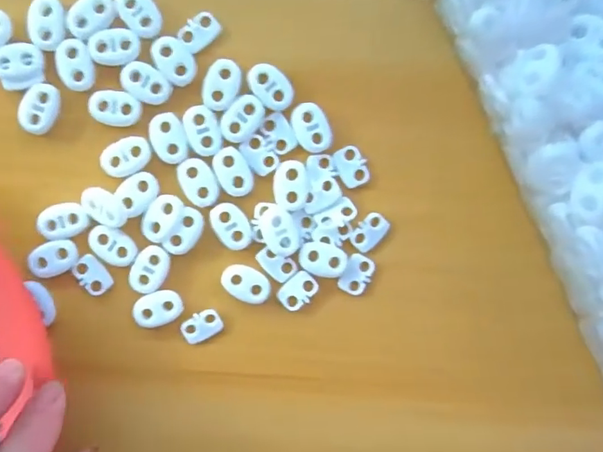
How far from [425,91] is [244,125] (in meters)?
0.089

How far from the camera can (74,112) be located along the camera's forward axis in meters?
0.214

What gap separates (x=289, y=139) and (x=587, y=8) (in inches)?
5.08

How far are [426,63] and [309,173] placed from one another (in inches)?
3.06

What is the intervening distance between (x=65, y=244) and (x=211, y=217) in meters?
0.067

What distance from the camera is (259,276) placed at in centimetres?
23.4

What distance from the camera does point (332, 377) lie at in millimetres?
252

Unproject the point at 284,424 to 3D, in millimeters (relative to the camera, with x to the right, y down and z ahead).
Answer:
(-10, 96, 253)

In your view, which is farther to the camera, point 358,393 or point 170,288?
point 358,393

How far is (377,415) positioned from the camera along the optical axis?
0.258 m

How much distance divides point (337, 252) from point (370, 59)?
95 mm

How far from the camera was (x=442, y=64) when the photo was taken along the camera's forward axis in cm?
24.8

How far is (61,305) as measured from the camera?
0.731 feet

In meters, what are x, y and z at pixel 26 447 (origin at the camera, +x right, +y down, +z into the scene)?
(-0.096, 0.077, 0.169)

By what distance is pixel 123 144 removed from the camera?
218mm

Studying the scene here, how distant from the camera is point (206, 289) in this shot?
233mm

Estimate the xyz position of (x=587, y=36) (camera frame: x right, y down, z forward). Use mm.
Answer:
(113, -76, 221)

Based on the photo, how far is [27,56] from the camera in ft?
0.673

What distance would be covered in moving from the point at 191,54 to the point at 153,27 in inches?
0.80

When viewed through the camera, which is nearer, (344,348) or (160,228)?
(160,228)
